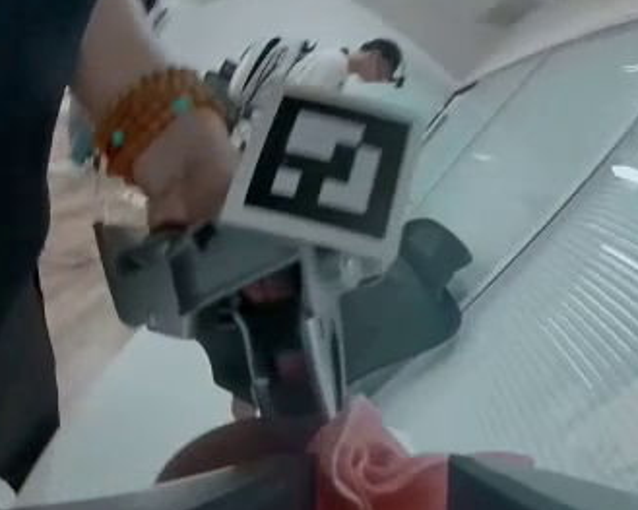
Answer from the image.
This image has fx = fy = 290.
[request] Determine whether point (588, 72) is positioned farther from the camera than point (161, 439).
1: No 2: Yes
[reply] 2
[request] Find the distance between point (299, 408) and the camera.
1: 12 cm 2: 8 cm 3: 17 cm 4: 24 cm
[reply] 1
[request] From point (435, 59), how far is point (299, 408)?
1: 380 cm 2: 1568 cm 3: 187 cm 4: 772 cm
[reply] 1
